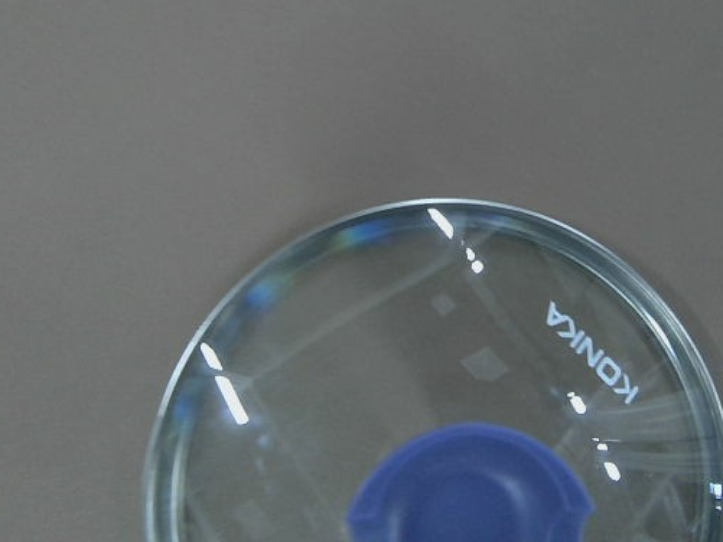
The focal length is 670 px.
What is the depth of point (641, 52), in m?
0.225
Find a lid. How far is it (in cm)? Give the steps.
Pixel: (437, 369)
Endpoints: (175, 371), (706, 371)
Apparent size = 706 - 175 = 531 px
Real size ≈ 16.7 cm
Distance = focal length * real size / apparent size = 670 * 16.7 / 531 = 21.1 cm
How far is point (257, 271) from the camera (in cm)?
20.8
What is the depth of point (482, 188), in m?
0.217
